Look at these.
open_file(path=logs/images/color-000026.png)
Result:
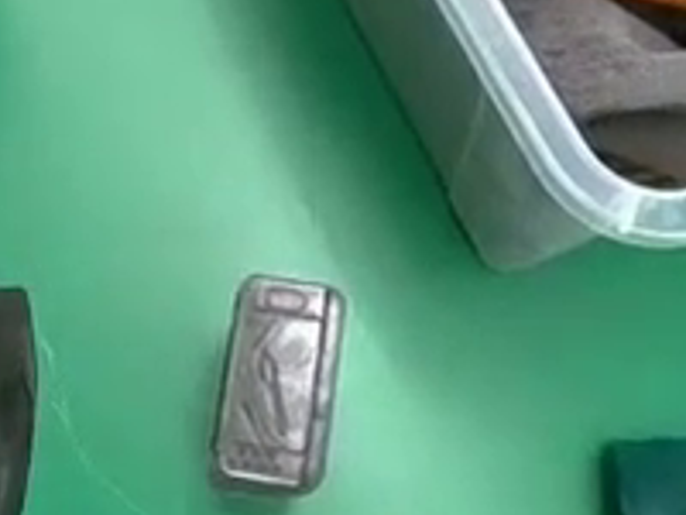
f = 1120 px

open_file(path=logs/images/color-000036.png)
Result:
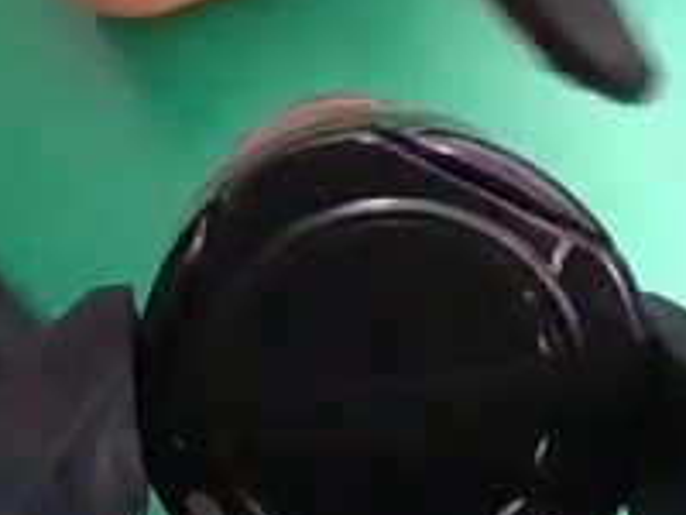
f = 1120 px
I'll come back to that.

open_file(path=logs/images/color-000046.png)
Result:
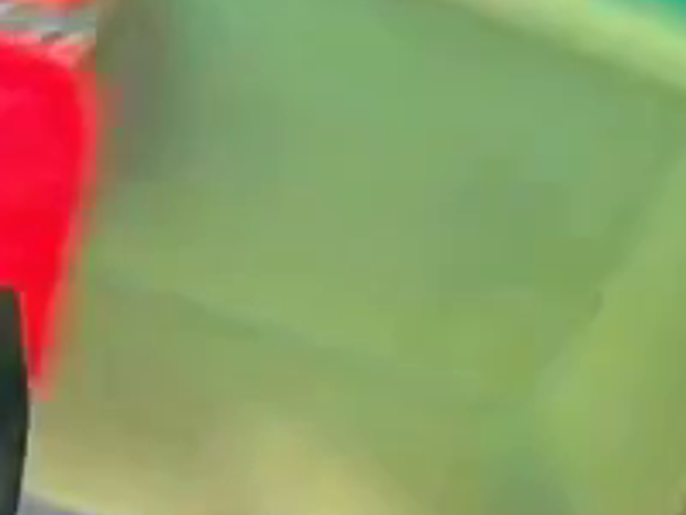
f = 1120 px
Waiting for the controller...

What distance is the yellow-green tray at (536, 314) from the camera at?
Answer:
265 millimeters.
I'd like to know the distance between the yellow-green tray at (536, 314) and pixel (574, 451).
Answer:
32 millimeters
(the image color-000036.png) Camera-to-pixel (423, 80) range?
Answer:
368 millimeters.
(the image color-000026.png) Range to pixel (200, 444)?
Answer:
389 millimeters, roughly.
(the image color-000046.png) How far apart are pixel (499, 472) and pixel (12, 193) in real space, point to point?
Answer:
Around 144 millimeters.
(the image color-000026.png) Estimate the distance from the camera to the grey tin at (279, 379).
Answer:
It's roughly 313 millimeters from the lens.
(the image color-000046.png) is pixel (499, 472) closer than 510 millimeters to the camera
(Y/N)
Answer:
Y.
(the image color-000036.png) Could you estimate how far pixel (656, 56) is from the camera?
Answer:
Around 353 millimeters.
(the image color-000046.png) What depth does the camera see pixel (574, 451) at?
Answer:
Depth: 265 millimeters.
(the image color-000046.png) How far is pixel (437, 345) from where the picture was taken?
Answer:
270 millimeters from the camera.
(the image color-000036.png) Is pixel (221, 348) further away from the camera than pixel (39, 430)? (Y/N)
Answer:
Y.
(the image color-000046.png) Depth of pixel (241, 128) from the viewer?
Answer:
Depth: 244 millimeters.
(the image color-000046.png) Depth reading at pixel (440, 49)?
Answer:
Pixel (440, 49) sits about 233 millimeters away.
